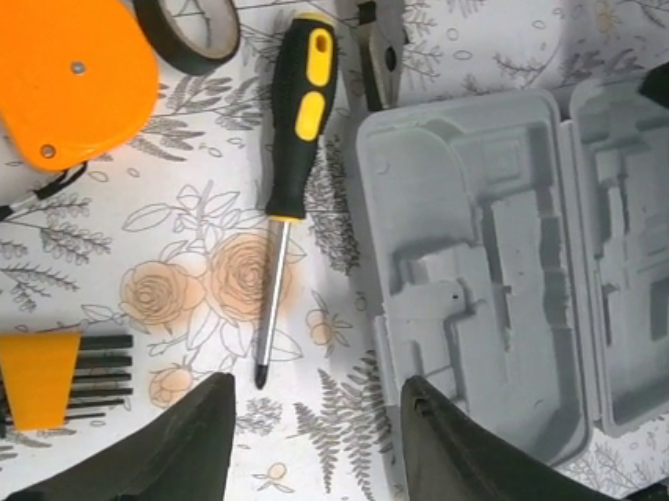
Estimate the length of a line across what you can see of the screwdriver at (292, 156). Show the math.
Physical size ≈ 15.7 cm
Opposite edges: (260, 388), (313, 12)
Apparent size = √((313 − 260)² + (388 − 12)²) = 380 px
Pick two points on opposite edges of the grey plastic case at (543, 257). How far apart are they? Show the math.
Physical size ≈ 19.8 cm
Opposite edges: (520, 92), (572, 456)
Apparent size = √((572 − 520)² + (456 − 92)²) = 368 px
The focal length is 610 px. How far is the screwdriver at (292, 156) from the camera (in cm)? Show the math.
Depth = focal length × physical size / apparent size = 610 × 15.7 / 380 = 25.2 cm
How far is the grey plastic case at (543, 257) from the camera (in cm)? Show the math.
Depth = focal length × physical size / apparent size = 610 × 19.8 / 368 = 32.8 cm
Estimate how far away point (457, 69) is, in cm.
30.3
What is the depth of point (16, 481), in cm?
23.1
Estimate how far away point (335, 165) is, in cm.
27.9
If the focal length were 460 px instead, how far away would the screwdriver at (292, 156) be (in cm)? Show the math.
Depth = focal length × physical size / apparent size = 460 × 15.7 / 380 = 19.0 cm
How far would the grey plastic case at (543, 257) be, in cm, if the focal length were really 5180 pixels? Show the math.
Depth = focal length × physical size / apparent size = 5180 × 19.8 / 368 = 278.7 cm
